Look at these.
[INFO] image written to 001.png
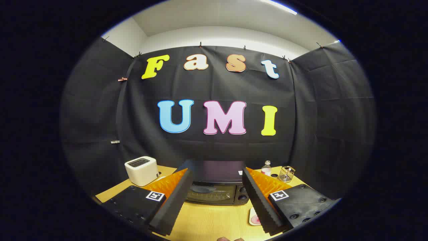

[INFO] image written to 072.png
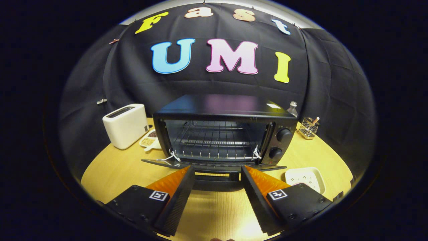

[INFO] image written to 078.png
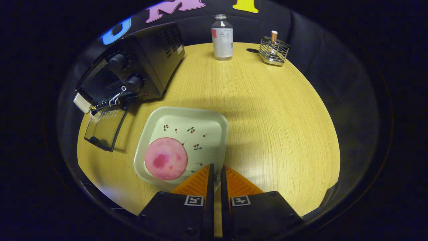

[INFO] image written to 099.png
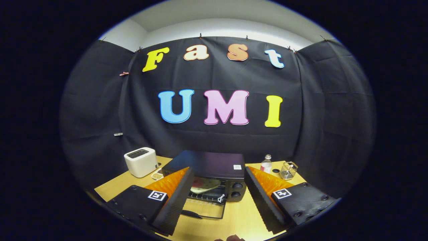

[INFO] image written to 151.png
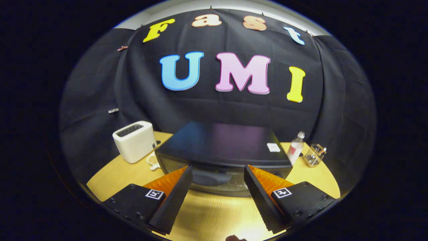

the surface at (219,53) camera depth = 0.56 m.
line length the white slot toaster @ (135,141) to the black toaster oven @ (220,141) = 0.38 m.
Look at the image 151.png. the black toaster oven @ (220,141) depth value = 0.29 m.
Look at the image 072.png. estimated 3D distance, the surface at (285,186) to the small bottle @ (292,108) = 0.44 m.
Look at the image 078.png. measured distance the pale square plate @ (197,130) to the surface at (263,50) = 0.35 m.
